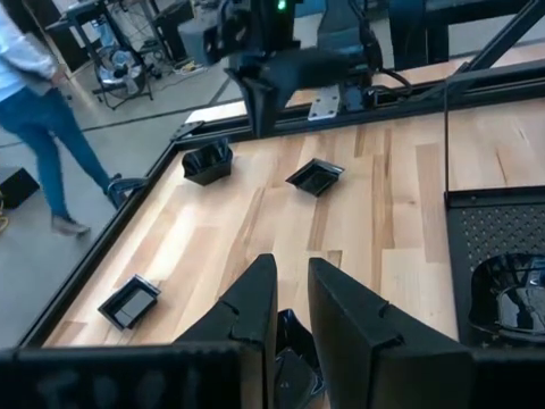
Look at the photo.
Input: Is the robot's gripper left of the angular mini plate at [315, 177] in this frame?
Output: yes
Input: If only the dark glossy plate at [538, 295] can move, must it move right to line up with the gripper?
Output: no
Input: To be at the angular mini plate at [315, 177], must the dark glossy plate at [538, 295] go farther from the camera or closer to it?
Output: farther
